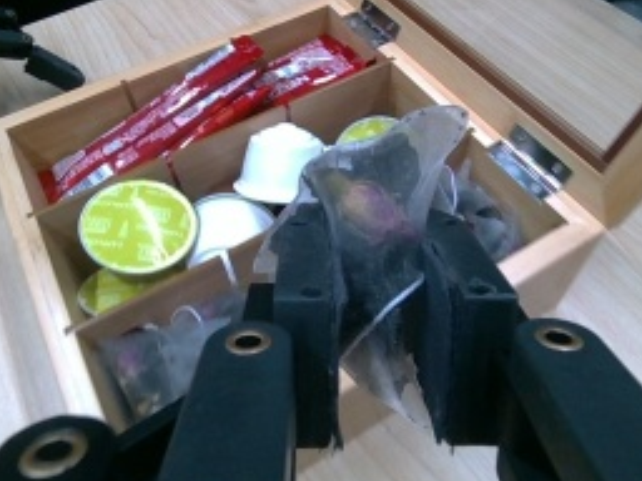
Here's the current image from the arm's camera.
Quick check: width of the lid at pixel (136, 216) (m)? A rough figure will do. Format: JSON Answer: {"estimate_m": 0.05}
